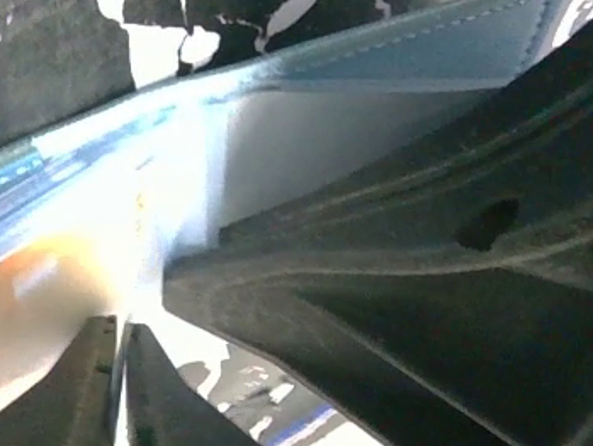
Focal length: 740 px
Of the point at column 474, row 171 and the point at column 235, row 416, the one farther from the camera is the point at column 235, row 416.
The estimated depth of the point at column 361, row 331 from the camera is 0.136 m.
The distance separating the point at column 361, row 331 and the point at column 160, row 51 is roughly 0.060 m.
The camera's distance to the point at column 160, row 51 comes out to 0.115 m.
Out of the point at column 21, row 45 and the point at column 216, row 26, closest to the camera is the point at column 21, row 45.
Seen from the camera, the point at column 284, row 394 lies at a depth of 0.329 m.
